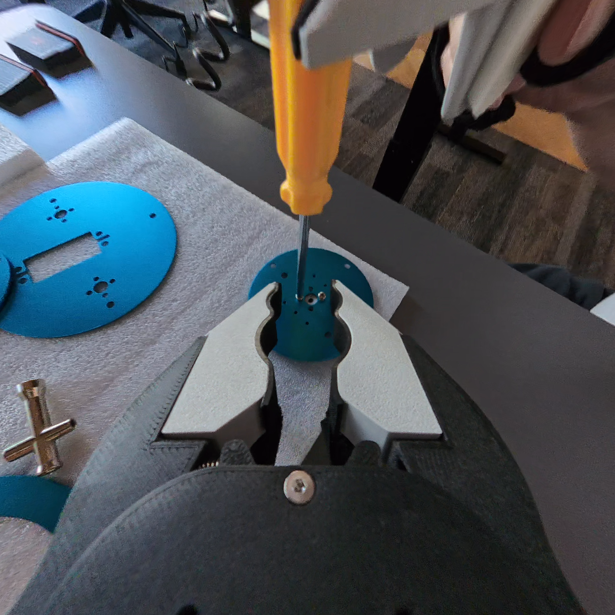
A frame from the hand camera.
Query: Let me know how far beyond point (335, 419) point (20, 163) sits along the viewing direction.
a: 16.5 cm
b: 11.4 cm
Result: b
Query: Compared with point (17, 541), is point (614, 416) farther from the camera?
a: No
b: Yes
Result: b
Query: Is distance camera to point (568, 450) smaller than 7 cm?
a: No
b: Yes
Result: a
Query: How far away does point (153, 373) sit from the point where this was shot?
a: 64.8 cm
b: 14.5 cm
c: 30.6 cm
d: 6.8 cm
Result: b
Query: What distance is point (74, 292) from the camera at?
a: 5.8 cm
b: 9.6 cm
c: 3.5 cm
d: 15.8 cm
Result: d
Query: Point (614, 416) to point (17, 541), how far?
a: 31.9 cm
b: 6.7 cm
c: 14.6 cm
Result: a
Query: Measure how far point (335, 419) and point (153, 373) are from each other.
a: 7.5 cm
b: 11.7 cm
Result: b
